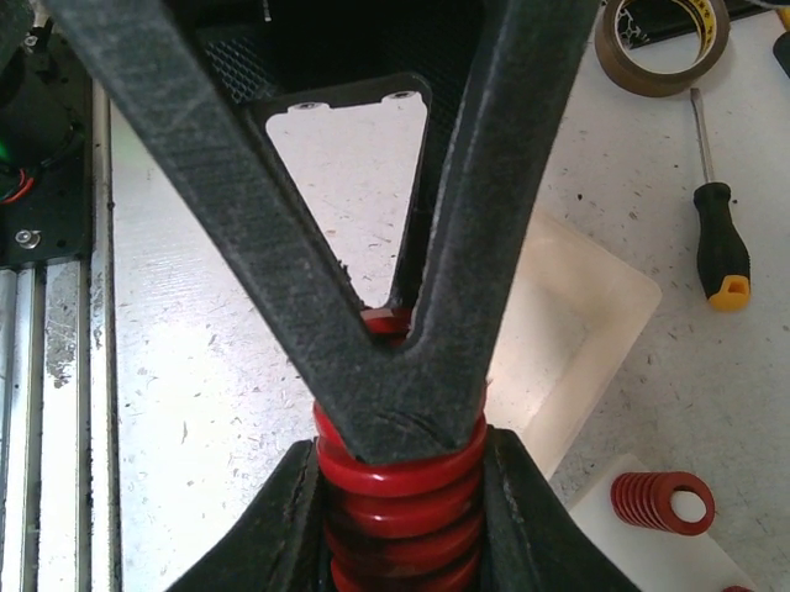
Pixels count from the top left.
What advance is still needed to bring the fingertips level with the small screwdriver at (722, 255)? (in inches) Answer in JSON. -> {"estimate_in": 9.3}
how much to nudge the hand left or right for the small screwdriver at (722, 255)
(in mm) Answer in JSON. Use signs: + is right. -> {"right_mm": 221}
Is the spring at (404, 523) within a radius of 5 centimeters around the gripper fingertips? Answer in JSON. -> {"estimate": true}
